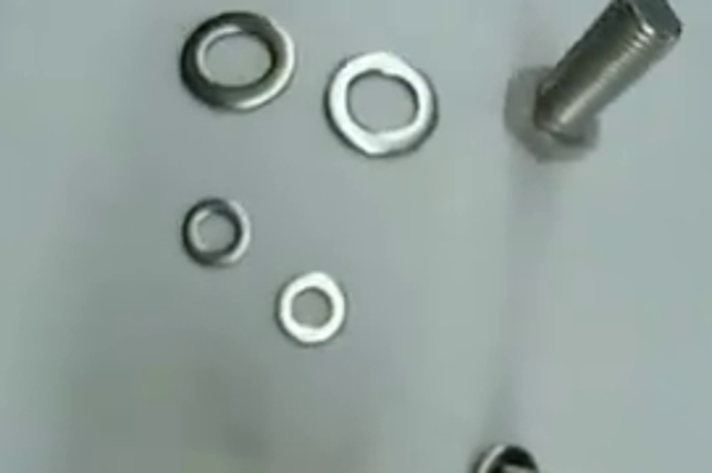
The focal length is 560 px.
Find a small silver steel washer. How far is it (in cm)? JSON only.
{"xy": [311, 332], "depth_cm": 14.9}
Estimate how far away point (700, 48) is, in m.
0.17
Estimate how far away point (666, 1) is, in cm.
9.6
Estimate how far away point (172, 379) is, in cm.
14.7
